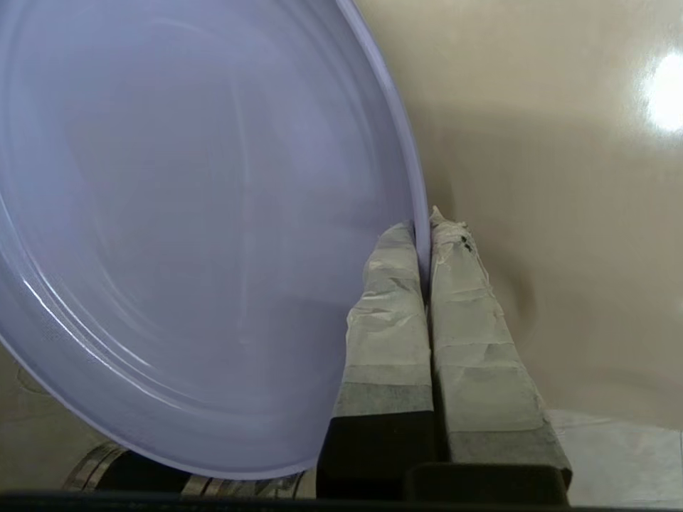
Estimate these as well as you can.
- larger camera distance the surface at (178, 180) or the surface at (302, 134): the surface at (178, 180)
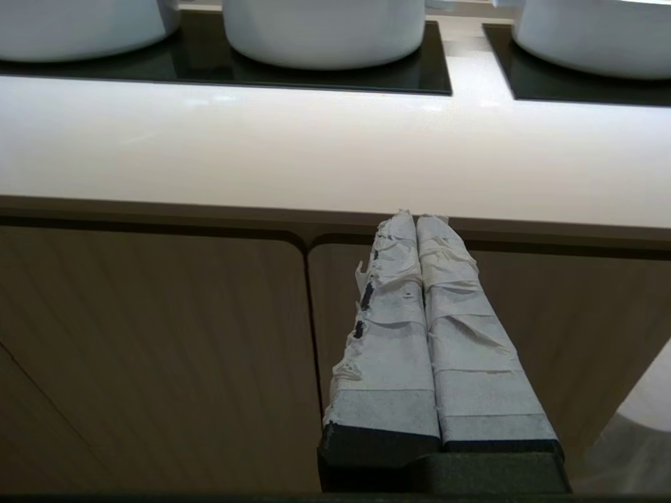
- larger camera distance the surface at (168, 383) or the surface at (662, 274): the surface at (168, 383)
